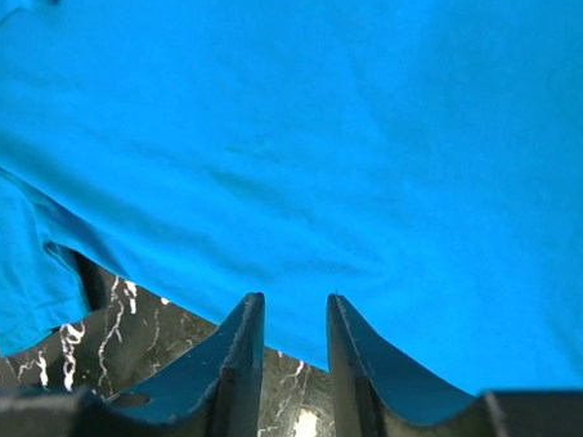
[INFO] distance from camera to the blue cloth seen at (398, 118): 24 centimetres.
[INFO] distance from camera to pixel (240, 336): 11 centimetres.
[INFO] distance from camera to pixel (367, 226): 26 centimetres.
